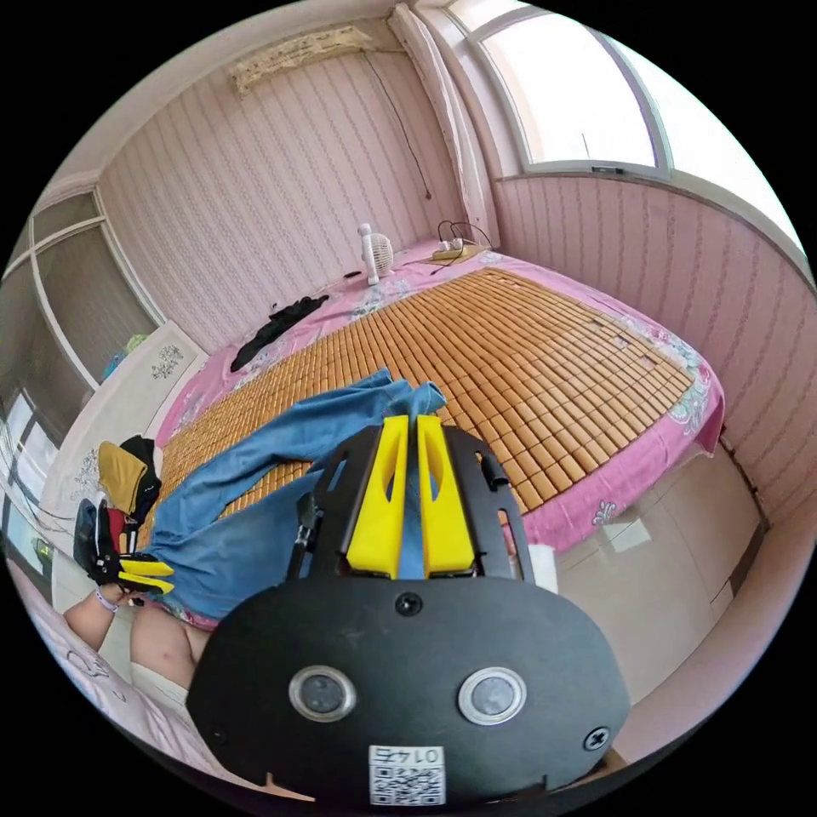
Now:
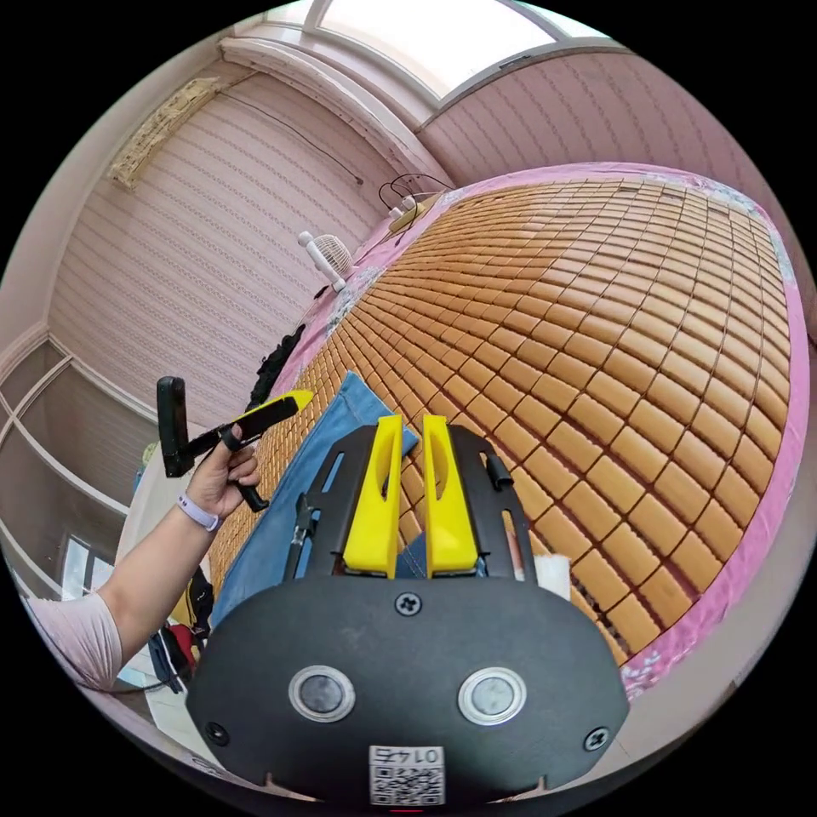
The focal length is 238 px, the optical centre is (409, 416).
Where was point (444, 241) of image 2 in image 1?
[465, 298]
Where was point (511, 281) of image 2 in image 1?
[486, 353]
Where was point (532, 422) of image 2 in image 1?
[460, 424]
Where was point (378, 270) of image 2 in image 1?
[410, 288]
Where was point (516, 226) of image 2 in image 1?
[511, 317]
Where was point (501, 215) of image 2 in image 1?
[509, 302]
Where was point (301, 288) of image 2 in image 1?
[337, 261]
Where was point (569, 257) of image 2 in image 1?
[524, 355]
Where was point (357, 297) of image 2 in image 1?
[386, 302]
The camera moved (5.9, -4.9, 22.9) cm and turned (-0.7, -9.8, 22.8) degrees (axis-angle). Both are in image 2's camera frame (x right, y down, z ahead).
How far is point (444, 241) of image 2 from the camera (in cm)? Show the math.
Match in image 1: (465, 298)
Lens distortion: too large to triangulate
Depth by eye ≈ 52.0 cm
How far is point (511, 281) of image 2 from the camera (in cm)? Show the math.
Match in image 1: (486, 353)
Lens distortion: too large to triangulate
Depth by eye ≈ 28.8 cm
